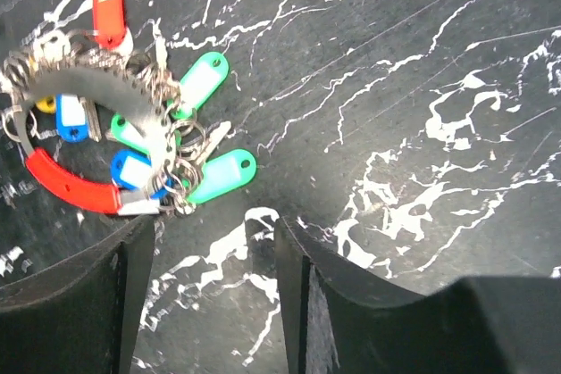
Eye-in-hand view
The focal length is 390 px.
Compare the green key seen at column 230, row 170 and the red segment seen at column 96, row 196: which one is closer to the gripper's fingertips?
Answer:
green key
Tell me whether the blue-tagged key seen at column 69, row 109 is left or right of the green key seen at column 230, row 170 in the image.
Answer:
left
Picture the gripper moving 7.7 cm forward the way it points: would its fingertips end up short of the blue-tagged key seen at column 69, row 109?
Answer:
Yes.
Take the red segment as the reference point: in the frame, is the blue-tagged key seen at column 69, row 109 up or down from it?
Answer:
up
